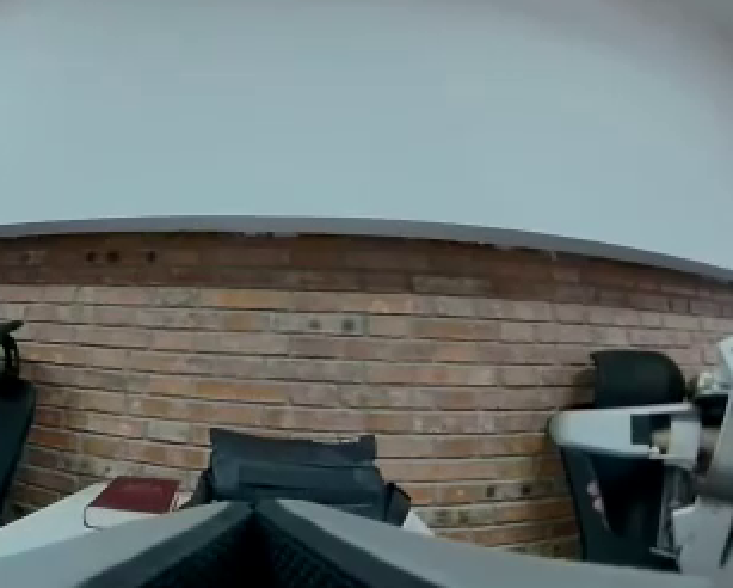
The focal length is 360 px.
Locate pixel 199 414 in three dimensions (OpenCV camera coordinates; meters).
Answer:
(-0.393, 0.293, 0.773)

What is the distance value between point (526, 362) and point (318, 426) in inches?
22.81

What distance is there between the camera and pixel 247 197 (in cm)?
78.9

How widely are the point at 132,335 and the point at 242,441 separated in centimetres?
46.1

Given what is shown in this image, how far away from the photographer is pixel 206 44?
0.88 meters

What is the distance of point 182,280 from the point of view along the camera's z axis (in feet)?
2.78

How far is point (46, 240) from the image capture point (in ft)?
2.58

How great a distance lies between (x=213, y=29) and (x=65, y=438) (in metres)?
1.26

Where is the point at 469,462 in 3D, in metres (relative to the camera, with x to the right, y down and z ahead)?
(0.275, 0.415, 0.884)

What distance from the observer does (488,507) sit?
866 millimetres

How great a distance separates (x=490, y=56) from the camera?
1047 millimetres

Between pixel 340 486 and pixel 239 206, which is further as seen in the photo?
pixel 239 206

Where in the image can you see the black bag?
(292, 472)

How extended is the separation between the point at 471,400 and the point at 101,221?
40.86 inches

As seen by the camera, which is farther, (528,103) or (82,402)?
(528,103)

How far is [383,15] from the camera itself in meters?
1.02

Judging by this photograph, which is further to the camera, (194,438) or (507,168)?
(507,168)

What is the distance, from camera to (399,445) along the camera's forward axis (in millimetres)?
858
